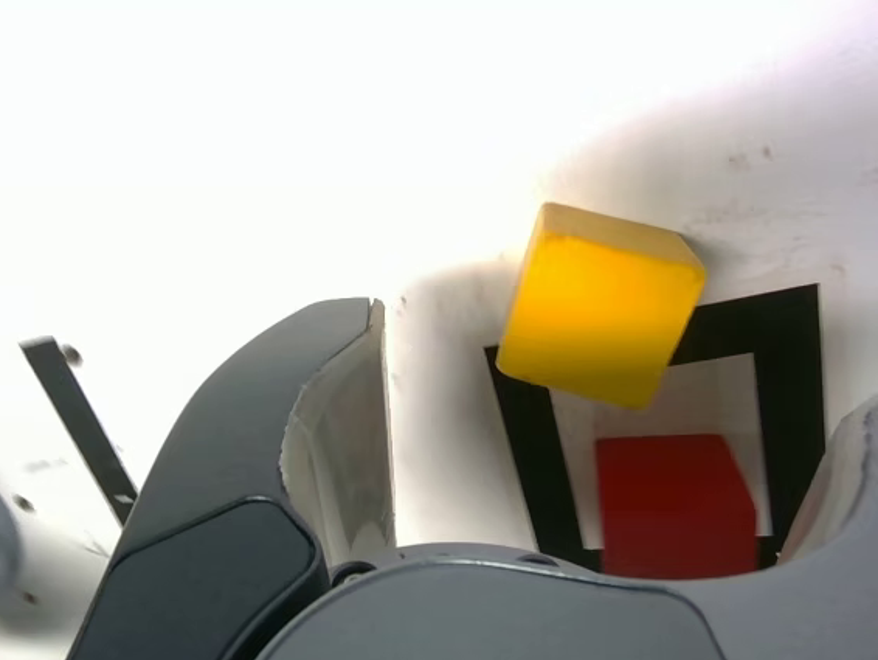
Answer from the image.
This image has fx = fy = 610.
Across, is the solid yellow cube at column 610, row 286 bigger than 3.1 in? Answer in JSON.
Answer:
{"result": false}
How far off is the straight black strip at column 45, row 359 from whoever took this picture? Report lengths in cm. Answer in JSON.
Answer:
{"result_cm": 25.6}
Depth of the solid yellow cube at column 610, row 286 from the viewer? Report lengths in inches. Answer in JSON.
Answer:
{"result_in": 5.8}
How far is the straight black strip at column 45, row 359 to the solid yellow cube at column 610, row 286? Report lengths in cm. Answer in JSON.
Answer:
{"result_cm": 22.7}
